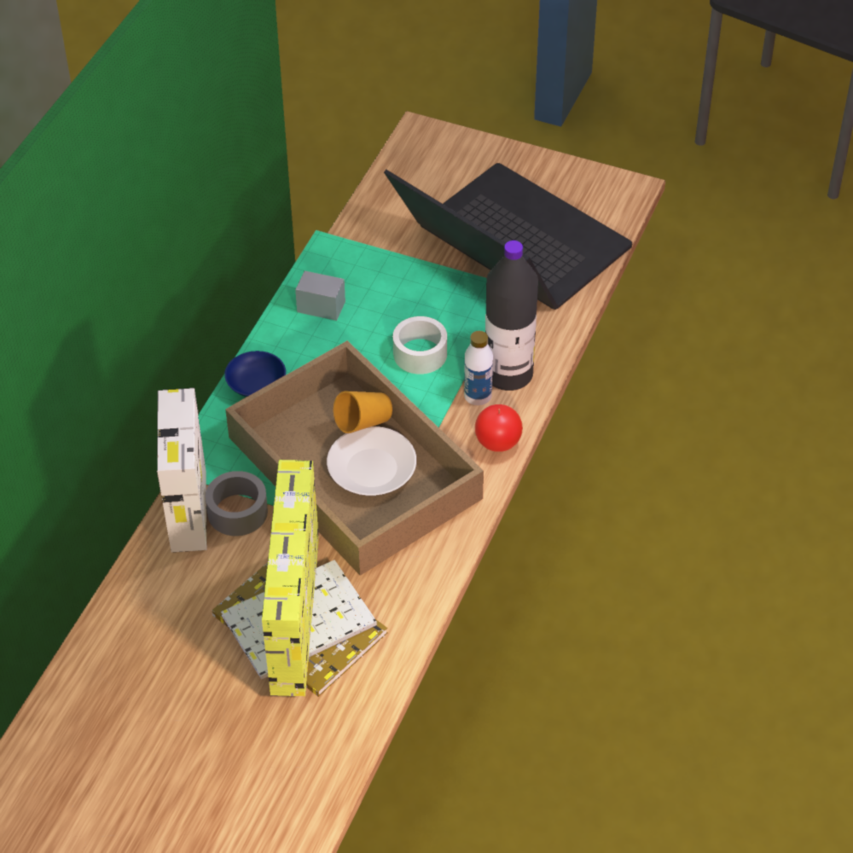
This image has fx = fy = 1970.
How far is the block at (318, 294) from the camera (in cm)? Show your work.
Actual size ≈ 9.2 cm
Edges: (295, 290), (344, 300)
Size in pixels = √((344 - 295)² + (300 - 290)²) = 50 px
Distance = focal length · actual size / size in pixels = 1970 · 9.2 / 50 = 362.5 cm
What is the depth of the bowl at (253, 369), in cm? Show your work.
Actual size ≈ 10.3 cm
Edges: (227, 384), (277, 356)
Size in pixels = √((277 - 227)² + (384 - 356)²) = 57 px
Distance = focal length · actual size / size in pixels = 1970 · 10.3 / 57 = 356.0 cm
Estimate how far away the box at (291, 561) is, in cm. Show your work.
Actual size ≈ 36.5 cm
Edges: (280, 695), (300, 461)
Size in pixels = √((300 - 280)² + (695 - 461)²) = 235 px
Distance = focal length · actual size / size in pixels = 1970 · 36.5 / 235 = 306.0 cm
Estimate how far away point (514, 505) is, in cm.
435.9
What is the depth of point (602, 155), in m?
5.116
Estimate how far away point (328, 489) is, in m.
3.349
